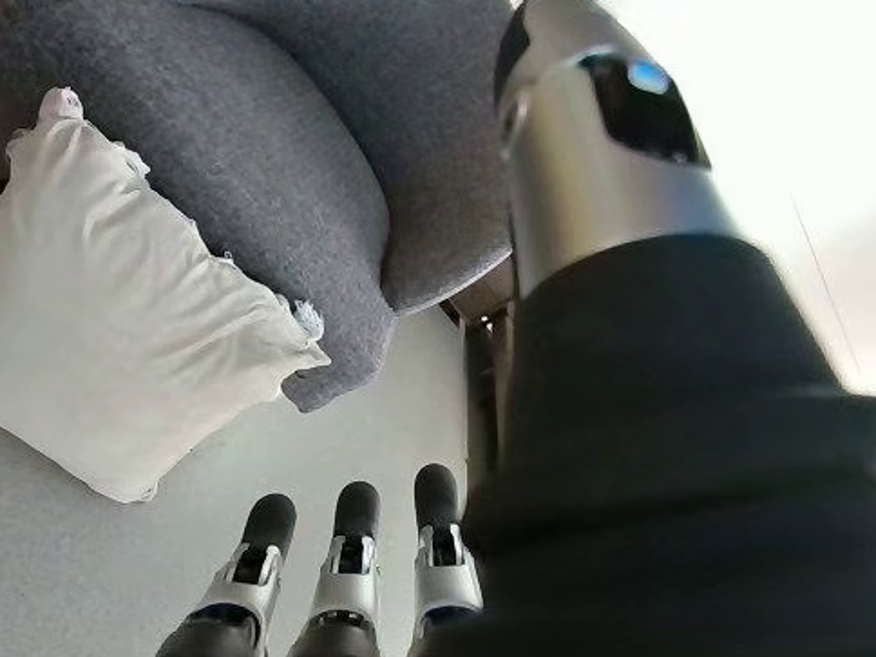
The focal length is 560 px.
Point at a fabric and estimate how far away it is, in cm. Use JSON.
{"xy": [80, 317], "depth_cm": 61.8}
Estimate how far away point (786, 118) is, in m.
1.865
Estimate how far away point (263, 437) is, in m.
1.164
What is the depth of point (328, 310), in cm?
80.6
